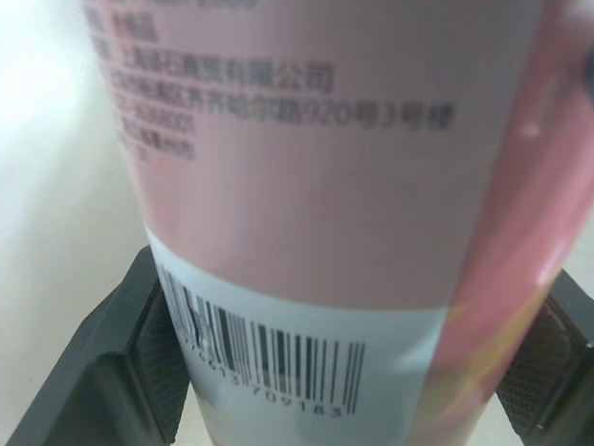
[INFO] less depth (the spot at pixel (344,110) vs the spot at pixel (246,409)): spot at pixel (344,110)
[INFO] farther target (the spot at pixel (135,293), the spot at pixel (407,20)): spot at pixel (135,293)
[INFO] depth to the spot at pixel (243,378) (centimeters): 5.5
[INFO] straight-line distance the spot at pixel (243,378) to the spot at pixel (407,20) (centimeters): 5.0
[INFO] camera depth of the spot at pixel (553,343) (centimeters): 6.0
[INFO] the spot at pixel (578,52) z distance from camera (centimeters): 3.3
